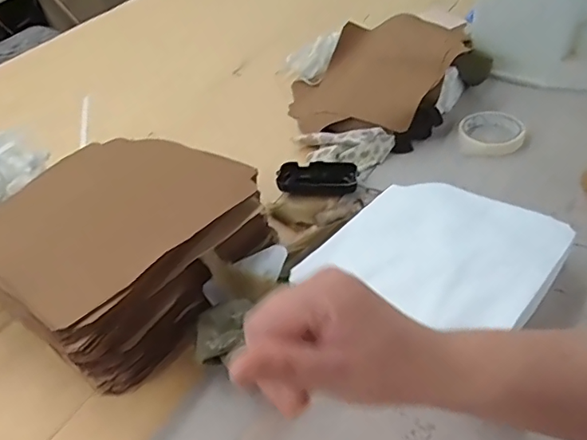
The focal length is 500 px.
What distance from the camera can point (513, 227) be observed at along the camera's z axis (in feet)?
1.73

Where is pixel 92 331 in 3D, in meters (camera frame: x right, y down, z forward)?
(-0.169, 0.094, 0.428)

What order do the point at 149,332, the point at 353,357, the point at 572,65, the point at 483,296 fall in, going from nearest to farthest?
the point at 353,357 < the point at 483,296 < the point at 149,332 < the point at 572,65

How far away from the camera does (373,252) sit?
1.562 feet

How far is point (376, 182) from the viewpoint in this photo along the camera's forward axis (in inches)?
27.50

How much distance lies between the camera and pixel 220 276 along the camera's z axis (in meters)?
0.54

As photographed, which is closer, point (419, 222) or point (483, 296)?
point (483, 296)

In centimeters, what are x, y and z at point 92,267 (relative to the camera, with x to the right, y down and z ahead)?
(-19.4, 4.6, 49.1)

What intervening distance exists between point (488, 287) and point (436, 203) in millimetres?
141

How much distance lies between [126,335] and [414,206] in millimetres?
329

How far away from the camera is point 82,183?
0.60 m

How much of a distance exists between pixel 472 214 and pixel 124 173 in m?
0.41

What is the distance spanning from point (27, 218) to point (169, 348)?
0.21 metres

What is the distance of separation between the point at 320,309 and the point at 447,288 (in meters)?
0.25

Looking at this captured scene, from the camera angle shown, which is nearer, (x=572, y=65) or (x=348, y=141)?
(x=348, y=141)

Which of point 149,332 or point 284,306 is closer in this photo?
point 284,306

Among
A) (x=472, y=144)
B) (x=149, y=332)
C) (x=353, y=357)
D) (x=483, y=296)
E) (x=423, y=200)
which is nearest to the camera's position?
(x=353, y=357)

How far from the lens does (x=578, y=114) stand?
0.76 meters

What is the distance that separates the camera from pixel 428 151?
74.5 centimetres

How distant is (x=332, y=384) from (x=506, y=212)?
37.8 centimetres

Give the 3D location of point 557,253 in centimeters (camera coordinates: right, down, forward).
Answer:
(26.1, 3.3, 49.3)

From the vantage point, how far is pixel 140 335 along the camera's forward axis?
1.628ft

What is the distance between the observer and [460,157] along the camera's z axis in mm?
716
